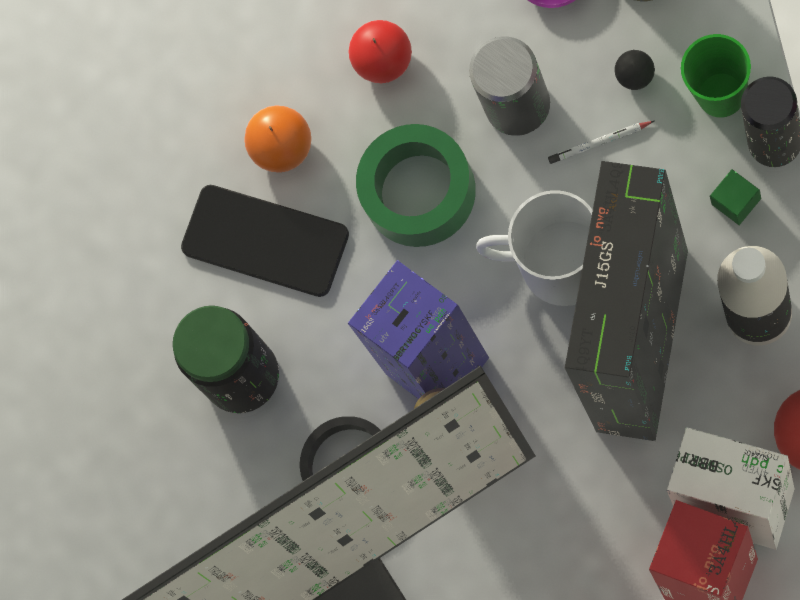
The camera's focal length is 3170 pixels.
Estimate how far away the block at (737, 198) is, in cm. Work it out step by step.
Real span ≈ 4.0 cm
Endpoints: (719, 184), (752, 209)
Span in the image = √((752 - 719)² + (209 - 184)²) = 41 px
Distance = focal length × real span / span in the image = 3170 × 4.0 / 41 = 309.3 cm
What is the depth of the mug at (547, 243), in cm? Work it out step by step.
Real span ≈ 9.4 cm
Endpoints: (523, 277), (581, 199)
Span in the image = √((581 - 523)² + (277 - 199)²) = 97 px
Distance = focal length × real span / span in the image = 3170 × 9.4 / 97 = 307.2 cm
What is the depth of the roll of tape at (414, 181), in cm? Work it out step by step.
Real span ≈ 12.0 cm
Endpoints: (385, 133), (447, 237)
Span in the image = √((447 - 385)² + (237 - 133)²) = 121 px
Distance = focal length × real span / span in the image = 3170 × 12.0 / 121 = 314.4 cm
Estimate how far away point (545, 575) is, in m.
3.047
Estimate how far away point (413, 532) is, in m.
2.926
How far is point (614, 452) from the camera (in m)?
3.065
